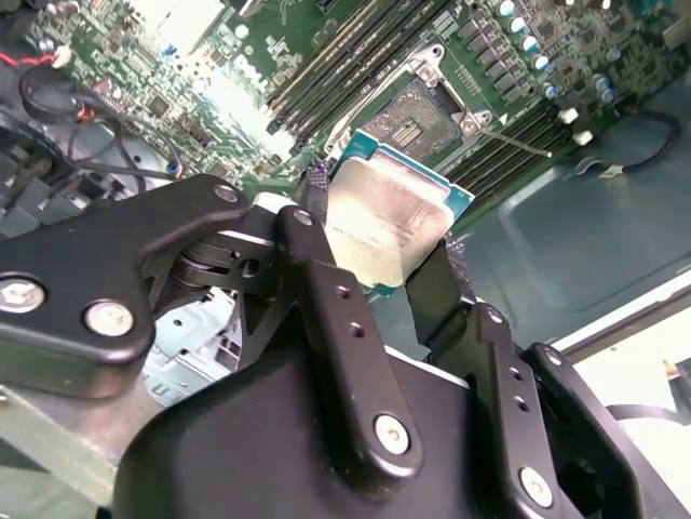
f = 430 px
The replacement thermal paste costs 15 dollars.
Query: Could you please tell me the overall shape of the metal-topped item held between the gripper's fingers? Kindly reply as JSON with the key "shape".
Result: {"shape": "roughly square"}
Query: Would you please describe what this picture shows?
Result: A black robotic gripper is holding a computer processor near an open socket on a circuit board inside a computer case.
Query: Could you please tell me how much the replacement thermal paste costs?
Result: 15 dollars
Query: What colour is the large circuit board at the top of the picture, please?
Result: The circuit board is green.
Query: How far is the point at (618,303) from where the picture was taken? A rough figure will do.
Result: 20 centimetres.
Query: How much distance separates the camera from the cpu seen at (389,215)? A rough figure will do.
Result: 14 centimetres.
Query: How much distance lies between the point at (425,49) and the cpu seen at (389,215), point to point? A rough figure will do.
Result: 18 centimetres.
